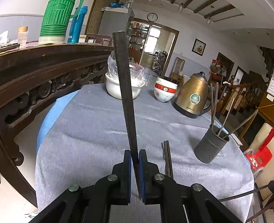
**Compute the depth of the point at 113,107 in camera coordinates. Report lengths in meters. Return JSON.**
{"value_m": 0.46}

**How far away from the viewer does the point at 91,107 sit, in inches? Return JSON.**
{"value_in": 16}

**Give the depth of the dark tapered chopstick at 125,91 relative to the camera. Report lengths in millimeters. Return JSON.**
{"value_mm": 77}

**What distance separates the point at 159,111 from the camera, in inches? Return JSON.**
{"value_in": 21}

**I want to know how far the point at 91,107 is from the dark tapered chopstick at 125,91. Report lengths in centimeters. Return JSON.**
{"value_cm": 37}

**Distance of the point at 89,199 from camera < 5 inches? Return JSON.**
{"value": true}

